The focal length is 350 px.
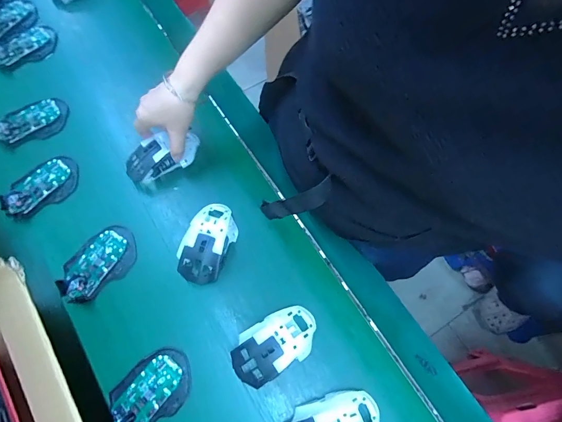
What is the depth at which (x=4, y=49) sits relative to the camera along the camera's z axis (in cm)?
58.6

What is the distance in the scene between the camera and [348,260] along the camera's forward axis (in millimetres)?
509

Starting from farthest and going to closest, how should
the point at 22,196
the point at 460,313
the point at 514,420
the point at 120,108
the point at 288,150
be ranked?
1. the point at 460,313
2. the point at 514,420
3. the point at 120,108
4. the point at 22,196
5. the point at 288,150

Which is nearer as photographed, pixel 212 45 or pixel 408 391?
pixel 212 45

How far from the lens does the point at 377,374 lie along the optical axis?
1.491 ft

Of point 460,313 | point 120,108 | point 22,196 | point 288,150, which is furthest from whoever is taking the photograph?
point 460,313

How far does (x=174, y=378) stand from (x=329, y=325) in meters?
0.208

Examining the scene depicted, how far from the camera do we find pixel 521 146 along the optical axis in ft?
0.617

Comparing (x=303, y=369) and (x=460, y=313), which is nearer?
(x=303, y=369)

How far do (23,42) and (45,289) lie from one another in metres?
0.461

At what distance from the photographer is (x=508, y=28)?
159 millimetres

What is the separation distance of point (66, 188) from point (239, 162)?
0.268 metres

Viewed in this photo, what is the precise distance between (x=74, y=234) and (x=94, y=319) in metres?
0.128

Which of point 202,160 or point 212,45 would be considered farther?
point 202,160

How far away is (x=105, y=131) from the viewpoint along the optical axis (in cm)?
56.9

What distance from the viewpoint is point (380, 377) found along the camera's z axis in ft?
1.487

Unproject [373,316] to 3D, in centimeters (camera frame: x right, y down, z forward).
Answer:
(12.4, 14.2, 48.0)

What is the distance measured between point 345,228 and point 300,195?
0.075m

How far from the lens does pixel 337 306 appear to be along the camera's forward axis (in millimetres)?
482

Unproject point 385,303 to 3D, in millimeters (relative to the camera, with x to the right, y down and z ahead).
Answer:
(142, 127, 491)

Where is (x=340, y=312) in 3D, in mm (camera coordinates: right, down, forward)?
(79, 137, 478)

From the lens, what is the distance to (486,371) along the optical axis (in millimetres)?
965

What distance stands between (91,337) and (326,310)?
31.2 cm
